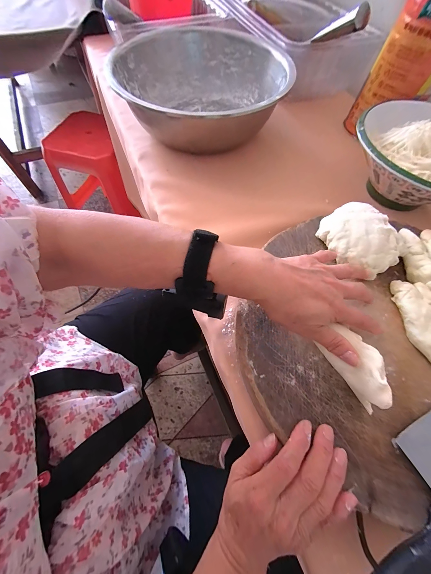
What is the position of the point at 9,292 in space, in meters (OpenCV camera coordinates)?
(-0.137, 0.004, 0.153)

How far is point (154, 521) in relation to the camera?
300 mm

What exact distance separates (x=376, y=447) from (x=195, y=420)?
0.774 meters

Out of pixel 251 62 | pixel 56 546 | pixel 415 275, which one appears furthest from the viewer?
pixel 251 62

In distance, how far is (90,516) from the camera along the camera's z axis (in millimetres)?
208

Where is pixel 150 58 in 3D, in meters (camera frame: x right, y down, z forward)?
(-0.140, -0.491, 0.493)

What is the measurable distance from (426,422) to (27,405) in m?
0.363

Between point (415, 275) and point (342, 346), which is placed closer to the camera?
point (342, 346)

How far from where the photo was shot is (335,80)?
0.575 meters

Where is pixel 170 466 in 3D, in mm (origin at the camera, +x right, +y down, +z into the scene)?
(-67, 266, 339)

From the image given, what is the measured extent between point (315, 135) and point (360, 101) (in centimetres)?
11.4

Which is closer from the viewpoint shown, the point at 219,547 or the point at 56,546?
the point at 56,546

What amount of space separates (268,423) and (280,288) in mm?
138

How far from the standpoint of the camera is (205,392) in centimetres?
91.9

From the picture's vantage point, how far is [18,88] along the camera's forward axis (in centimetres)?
185.6

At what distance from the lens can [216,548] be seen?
0.704 ft

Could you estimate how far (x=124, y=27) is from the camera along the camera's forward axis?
1.538ft

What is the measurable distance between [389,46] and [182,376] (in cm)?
105.3

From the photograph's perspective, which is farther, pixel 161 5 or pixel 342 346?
pixel 161 5

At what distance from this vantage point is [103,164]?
838 millimetres

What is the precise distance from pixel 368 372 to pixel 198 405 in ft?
2.660

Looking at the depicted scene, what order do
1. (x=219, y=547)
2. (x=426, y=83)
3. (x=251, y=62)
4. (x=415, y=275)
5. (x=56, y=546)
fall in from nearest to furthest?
(x=56, y=546)
(x=219, y=547)
(x=415, y=275)
(x=426, y=83)
(x=251, y=62)

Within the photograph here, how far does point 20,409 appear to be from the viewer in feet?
0.594
